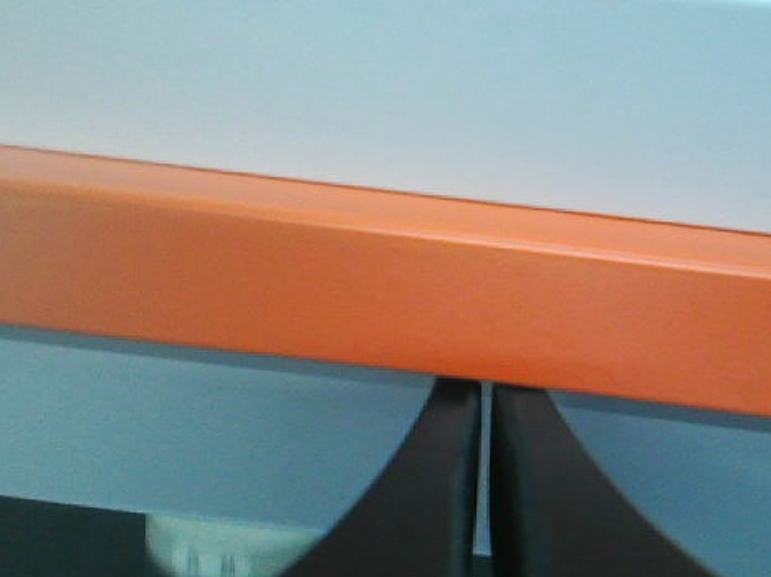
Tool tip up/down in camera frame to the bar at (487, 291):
Up
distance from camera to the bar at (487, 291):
11.0 cm
